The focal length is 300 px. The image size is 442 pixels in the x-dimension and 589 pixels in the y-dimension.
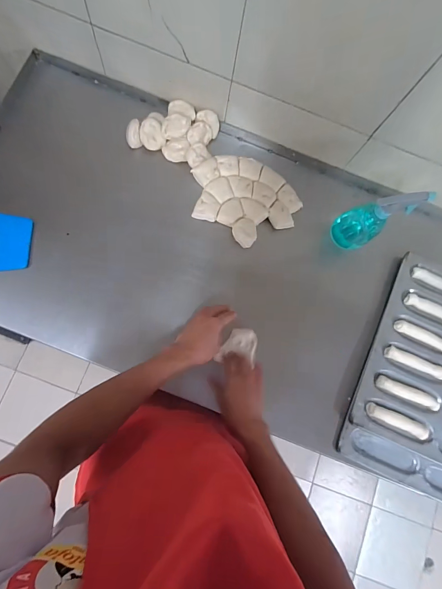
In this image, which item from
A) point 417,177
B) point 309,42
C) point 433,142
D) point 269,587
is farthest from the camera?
point 417,177

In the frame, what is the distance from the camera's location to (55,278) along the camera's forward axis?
61.6cm

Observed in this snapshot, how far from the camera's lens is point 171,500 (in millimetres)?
267

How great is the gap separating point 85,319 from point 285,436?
47.7cm

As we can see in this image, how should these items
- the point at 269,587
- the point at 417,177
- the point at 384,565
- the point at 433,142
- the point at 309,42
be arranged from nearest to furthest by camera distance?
the point at 269,587, the point at 309,42, the point at 433,142, the point at 417,177, the point at 384,565

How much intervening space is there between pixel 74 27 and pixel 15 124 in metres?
0.239

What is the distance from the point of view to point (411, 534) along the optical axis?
4.360 ft

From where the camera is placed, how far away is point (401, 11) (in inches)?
16.48

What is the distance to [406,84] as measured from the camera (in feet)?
1.663

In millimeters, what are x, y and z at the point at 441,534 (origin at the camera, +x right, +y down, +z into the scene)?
(968, 1068, 1335)

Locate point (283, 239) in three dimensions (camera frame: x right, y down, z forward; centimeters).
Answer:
(13.6, -11.8, 67.5)

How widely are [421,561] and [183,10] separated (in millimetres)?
2073

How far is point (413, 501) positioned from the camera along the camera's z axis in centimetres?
135.0

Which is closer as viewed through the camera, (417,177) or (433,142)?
(433,142)

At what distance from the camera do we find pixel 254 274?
0.669m

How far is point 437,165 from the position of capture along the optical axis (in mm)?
632

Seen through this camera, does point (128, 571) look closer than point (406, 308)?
Yes

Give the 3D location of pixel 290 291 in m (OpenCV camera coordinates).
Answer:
(0.145, -0.003, 0.651)

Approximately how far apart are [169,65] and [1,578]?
78.6 centimetres

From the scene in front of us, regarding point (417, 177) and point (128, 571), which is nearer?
point (128, 571)

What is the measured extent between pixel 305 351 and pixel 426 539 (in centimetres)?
140.0

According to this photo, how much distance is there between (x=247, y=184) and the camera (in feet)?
2.270

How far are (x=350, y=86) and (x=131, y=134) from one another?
0.438 metres
